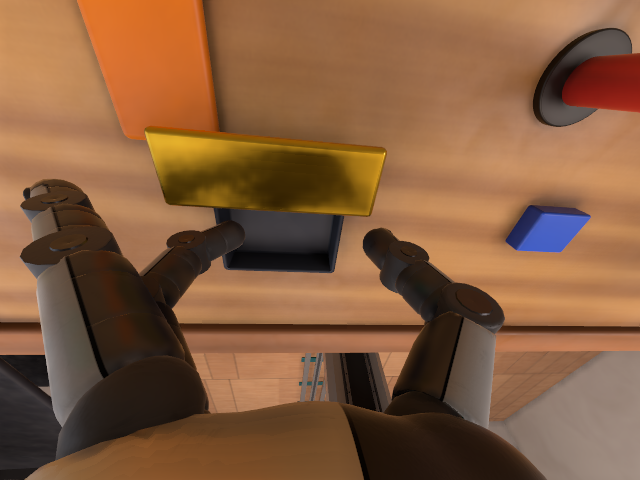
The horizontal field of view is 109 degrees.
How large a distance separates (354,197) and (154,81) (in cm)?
11.1

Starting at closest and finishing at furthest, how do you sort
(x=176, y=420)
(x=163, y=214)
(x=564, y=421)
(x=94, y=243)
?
1. (x=176, y=420)
2. (x=94, y=243)
3. (x=163, y=214)
4. (x=564, y=421)

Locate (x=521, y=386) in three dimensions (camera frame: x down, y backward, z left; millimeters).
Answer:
(1642, -2588, -2258)

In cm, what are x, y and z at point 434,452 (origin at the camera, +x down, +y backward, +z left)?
(3.1, -3.3, -1.6)

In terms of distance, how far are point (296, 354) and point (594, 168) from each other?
2066 mm

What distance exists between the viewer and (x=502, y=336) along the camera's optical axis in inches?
10.08

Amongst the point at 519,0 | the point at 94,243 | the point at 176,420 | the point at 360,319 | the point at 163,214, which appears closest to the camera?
the point at 176,420

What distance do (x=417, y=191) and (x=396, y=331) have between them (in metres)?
0.154

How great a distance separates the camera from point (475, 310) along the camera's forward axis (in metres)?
0.083

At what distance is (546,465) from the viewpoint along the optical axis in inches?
104.87

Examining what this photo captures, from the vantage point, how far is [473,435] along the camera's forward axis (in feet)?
0.128

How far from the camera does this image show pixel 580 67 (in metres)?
0.118

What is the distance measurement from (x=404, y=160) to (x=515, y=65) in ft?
0.228

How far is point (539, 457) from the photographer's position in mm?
2741

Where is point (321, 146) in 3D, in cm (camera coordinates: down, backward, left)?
(-3.2, -8.0, -0.1)

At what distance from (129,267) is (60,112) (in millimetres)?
129

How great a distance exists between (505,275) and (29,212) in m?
0.302

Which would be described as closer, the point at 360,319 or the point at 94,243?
the point at 94,243

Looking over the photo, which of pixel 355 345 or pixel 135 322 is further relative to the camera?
pixel 355 345

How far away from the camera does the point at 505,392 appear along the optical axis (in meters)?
2.657

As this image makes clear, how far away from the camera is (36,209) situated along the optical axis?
0.239 feet

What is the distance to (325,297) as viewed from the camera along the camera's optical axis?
0.710ft

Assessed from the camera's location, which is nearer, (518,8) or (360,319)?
(518,8)
